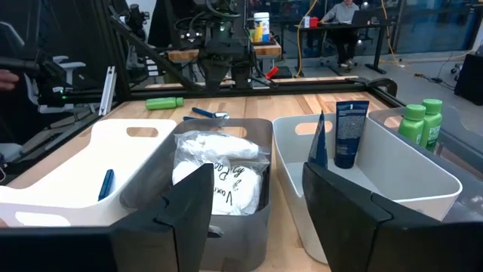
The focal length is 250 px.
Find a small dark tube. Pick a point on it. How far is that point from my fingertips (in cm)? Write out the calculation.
Where the fingertips would meet: pixel (263, 176), depth ≈ 10.9 cm
Small dark tube: pixel (351, 133), depth ≈ 35.2 cm
Ahead = object depth - fingertip depth = 35.2 - 10.9 = 24.3 cm
Right of the fingertips ≈ 14.9 cm
Down from the fingertips ≈ -2.1 cm
Total distance = √(ahead² + right² + down²) = √(24.3² + 14.9² + (-2.1)²) = 28.6 cm
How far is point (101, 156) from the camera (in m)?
0.388
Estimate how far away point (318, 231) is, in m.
0.092
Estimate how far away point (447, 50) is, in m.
4.279
